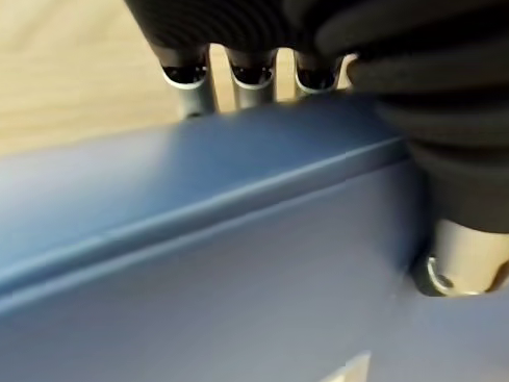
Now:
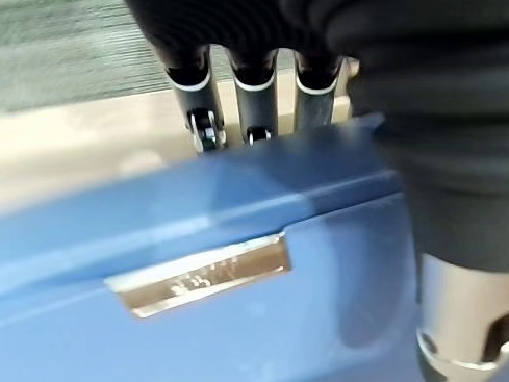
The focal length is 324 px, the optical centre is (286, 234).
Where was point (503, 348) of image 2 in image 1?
on the gripper
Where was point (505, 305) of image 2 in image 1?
on the gripper
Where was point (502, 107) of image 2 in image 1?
on the gripper
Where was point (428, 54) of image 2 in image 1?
on the gripper
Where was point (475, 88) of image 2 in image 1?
on the gripper
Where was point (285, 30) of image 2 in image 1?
on the gripper
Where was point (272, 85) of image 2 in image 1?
on the gripper
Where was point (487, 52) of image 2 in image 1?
on the gripper
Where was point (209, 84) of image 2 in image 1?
on the gripper
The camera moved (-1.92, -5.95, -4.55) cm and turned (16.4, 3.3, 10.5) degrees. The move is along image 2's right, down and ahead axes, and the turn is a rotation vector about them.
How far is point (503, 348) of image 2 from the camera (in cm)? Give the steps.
In image 1: it moves with the camera, so can't triangulate
Estimated depth ≈ 7.8 cm
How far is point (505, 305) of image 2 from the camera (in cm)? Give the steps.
In image 1: it moves with the camera, so can't triangulate
Estimated depth ≈ 7.0 cm
